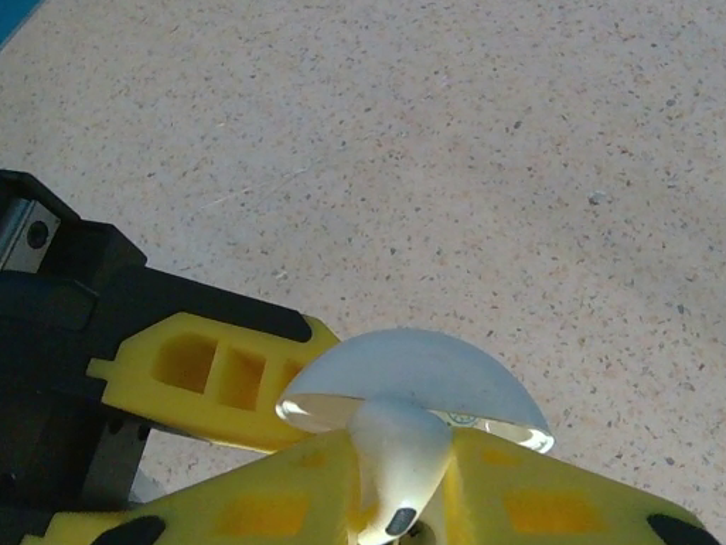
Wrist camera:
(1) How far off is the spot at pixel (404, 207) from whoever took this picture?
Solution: 33.0 cm, roughly.
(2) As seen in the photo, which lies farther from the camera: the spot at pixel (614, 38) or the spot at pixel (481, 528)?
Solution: I'd go with the spot at pixel (614, 38).
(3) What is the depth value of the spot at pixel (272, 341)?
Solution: Close to 10.9 cm.
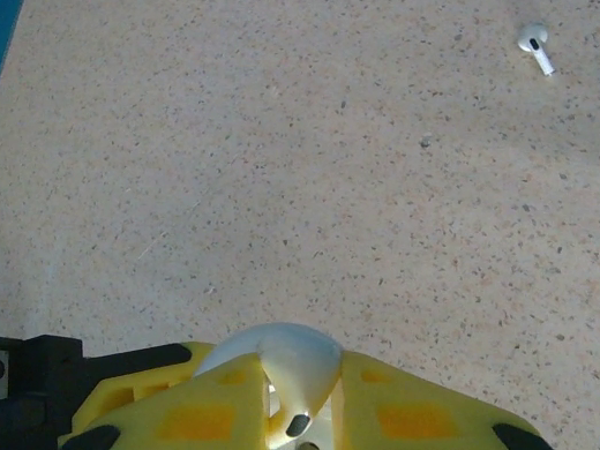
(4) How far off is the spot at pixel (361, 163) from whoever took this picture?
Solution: 30.6 cm, roughly.
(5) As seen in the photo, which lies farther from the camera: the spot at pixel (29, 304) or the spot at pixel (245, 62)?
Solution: I'd go with the spot at pixel (29, 304).
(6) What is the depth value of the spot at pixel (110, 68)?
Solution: Close to 41.1 cm.
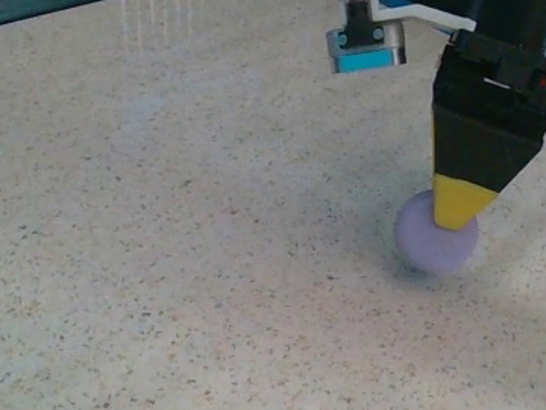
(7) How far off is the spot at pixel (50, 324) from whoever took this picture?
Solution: 32.5 cm, roughly.
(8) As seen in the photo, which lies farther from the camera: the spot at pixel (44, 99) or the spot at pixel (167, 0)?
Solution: I'd go with the spot at pixel (167, 0).
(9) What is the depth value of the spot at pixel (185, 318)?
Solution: Close to 33.4 cm.
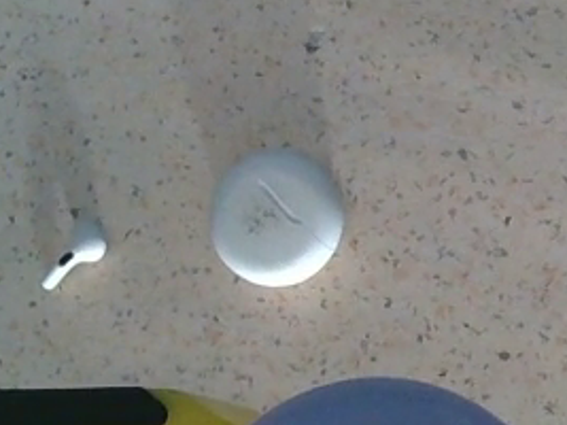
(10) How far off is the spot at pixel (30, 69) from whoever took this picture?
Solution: 35.8 cm, roughly.
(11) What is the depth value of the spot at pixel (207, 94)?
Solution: Close to 33.3 cm.
